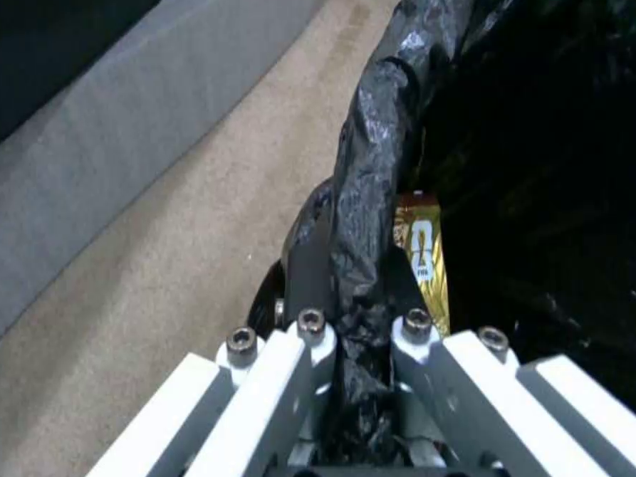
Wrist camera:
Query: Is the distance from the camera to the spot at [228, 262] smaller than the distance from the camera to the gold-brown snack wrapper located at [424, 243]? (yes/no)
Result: no
